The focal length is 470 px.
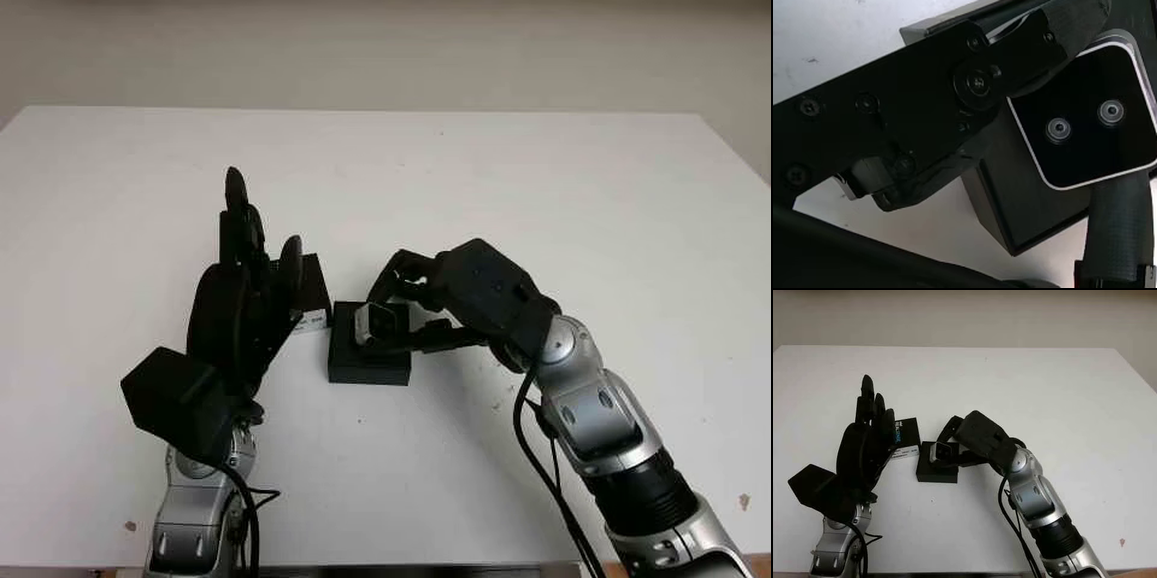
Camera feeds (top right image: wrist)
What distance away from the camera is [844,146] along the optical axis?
0.258 ft

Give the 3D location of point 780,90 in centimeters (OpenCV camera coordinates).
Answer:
(-6.2, -1.8, 17.6)

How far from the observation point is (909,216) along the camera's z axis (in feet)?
0.654

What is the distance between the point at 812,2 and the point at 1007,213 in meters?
0.097

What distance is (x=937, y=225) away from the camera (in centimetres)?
20.4

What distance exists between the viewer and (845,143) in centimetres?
7.9

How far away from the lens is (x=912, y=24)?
18.2 centimetres

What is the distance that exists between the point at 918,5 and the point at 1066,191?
0.088 m

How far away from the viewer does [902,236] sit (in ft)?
0.659

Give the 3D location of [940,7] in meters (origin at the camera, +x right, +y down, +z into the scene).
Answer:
(-0.008, -0.051, 0.185)

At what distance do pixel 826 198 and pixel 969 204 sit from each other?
5.7 cm

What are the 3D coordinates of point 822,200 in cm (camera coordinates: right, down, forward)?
(-5.4, 2.2, 18.9)

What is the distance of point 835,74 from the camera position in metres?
0.180

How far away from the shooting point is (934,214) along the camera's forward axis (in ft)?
0.665

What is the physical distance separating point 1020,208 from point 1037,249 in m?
0.061

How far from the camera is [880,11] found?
0.588 ft

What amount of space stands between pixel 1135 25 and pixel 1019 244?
0.092 metres
